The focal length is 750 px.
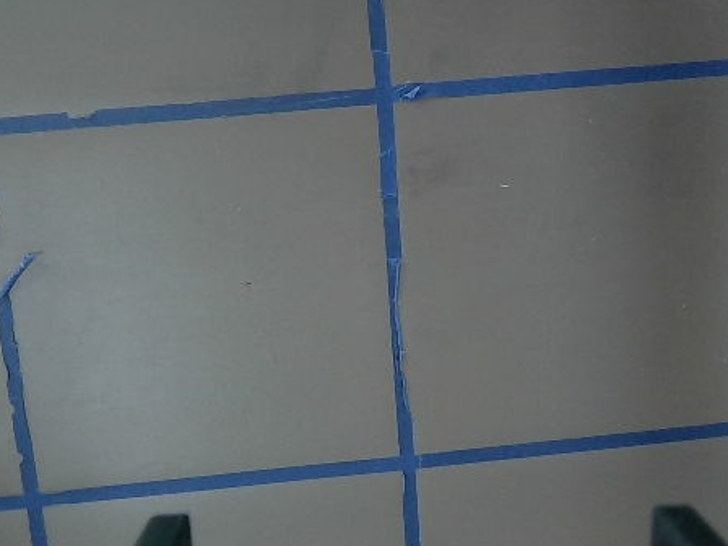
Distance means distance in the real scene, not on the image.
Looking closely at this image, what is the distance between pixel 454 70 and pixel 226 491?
306 mm

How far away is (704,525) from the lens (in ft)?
0.45

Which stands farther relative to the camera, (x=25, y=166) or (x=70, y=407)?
(x=70, y=407)

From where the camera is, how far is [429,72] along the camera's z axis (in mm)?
457

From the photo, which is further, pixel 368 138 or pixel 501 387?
pixel 501 387

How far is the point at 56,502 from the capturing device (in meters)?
0.49

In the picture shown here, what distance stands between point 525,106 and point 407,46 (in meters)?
0.08

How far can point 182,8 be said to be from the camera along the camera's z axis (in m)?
0.44

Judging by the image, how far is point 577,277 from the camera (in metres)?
0.49

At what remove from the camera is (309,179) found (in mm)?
464

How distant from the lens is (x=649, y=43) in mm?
464

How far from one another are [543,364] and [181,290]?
23.9 centimetres

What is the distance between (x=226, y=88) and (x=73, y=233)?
128mm

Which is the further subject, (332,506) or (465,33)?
(332,506)

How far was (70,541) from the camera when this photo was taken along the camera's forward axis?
0.50 metres

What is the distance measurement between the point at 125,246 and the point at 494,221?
0.23 meters

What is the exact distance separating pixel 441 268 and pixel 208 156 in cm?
16.1

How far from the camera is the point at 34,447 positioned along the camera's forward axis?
18.96 inches

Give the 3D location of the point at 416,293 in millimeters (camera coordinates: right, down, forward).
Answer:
(34, 13, 483)

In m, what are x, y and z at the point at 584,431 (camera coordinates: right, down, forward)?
(0.148, 0.106, 0.509)

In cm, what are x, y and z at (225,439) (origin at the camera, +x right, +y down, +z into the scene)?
(-9.0, 10.8, 49.1)
